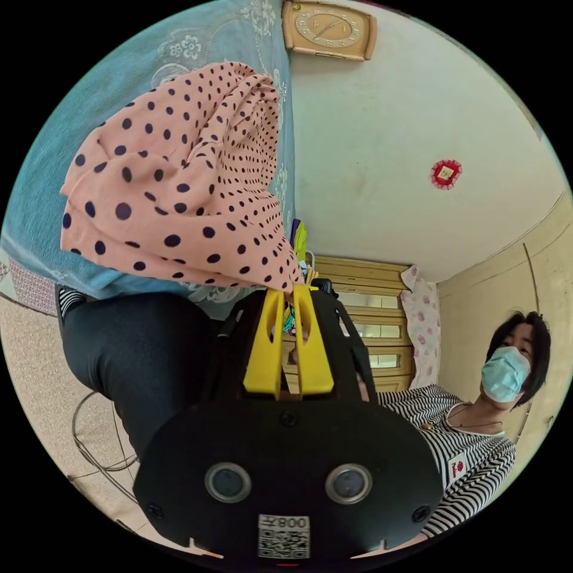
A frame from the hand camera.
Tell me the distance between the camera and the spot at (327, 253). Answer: 5.7 feet
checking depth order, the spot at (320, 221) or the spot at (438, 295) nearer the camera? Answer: the spot at (320, 221)
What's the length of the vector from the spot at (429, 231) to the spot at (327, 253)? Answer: 3.4 feet
